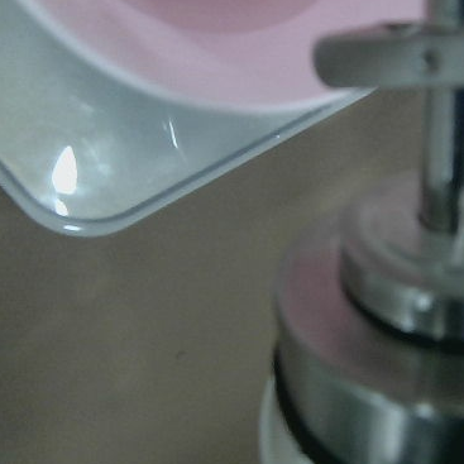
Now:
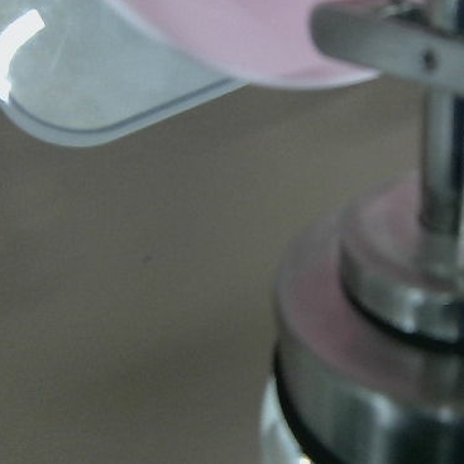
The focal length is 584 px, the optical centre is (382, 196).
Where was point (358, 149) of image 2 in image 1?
hidden
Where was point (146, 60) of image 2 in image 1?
[154, 143]
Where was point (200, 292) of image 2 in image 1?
[237, 387]
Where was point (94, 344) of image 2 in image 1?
[133, 453]
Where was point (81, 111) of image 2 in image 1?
[96, 201]
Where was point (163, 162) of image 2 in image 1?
[187, 251]
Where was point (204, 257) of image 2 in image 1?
[237, 348]
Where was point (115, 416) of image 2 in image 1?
out of view
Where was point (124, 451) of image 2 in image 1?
out of view
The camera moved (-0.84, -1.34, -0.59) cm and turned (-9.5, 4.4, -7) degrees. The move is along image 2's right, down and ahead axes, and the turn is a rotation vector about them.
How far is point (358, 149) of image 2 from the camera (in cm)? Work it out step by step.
Same point in image 1: hidden, so can't triangulate
Depth by eye ~ 26.9 cm
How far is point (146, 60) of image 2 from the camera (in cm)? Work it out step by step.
Same point in image 1: (154, 143)
Lens distortion: small
With the camera's turn undone = (154, 143) rotated by (9.5, -4.4, 7) degrees = (107, 7)
Shift in y = 7 - 60 = -53 px
Pixels from centre = 7 - 196 = -189 px
Depth = (focal length * move down - pixels from centre * move ahead) / shift = (584 * (-1.34) - (-189) * (-0.59)) / (-53) = (-782.56 - 111.51) / (-53) = -894.07 / (-53) = 16.9 cm
